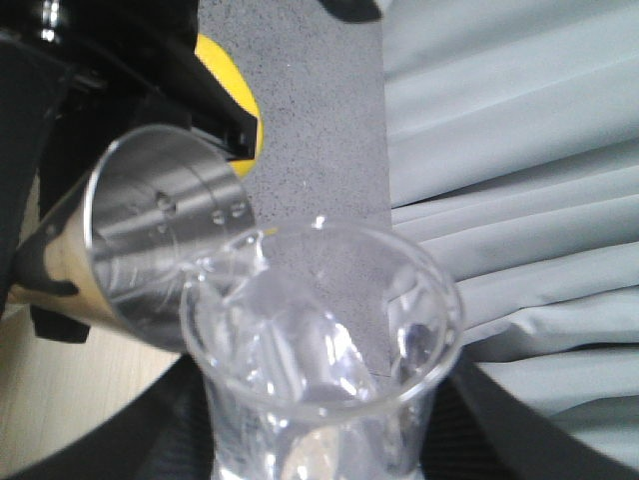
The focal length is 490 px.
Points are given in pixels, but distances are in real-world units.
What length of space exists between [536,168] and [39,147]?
53.7 centimetres

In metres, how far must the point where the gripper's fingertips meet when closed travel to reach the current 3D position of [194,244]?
0.04

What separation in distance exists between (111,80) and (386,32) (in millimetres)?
641

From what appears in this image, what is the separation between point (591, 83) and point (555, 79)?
4.7 centimetres

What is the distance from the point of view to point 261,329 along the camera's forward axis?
0.379 ft

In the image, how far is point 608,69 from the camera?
1.695ft

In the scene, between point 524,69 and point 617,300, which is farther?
point 524,69

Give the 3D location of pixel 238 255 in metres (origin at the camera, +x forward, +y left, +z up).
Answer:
(0.107, 0.019, -0.006)

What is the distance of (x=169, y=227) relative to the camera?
0.390 feet

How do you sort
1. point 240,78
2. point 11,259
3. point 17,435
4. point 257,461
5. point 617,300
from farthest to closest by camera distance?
point 617,300 > point 240,78 > point 17,435 > point 11,259 > point 257,461

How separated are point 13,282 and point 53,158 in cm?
3.2

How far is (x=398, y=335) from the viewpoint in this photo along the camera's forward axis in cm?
11.5

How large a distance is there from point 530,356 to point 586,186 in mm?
176

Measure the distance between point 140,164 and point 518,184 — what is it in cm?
52.4

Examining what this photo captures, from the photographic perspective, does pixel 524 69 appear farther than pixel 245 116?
Yes

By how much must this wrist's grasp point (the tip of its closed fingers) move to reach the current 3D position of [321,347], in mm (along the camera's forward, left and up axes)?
(3, 1, 3)

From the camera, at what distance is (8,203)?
0.11 m

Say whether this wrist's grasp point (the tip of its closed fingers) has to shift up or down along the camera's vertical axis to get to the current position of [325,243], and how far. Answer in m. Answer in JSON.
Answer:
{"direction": "up", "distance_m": 0.029}

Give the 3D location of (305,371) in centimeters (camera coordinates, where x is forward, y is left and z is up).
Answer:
(12.1, 0.4, -3.5)

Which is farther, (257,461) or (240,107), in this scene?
(240,107)

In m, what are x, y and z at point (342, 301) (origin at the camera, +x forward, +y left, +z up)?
(0.115, -0.005, -0.017)

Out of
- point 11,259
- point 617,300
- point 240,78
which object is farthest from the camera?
point 617,300

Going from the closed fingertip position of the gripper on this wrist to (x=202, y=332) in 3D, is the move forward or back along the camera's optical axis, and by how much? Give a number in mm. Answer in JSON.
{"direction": "back", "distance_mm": 17}

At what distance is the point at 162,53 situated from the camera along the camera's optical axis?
144 millimetres

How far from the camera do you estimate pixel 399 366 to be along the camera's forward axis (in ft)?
0.37

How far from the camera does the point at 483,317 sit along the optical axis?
1.620 ft

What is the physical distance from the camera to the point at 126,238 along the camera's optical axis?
0.12m
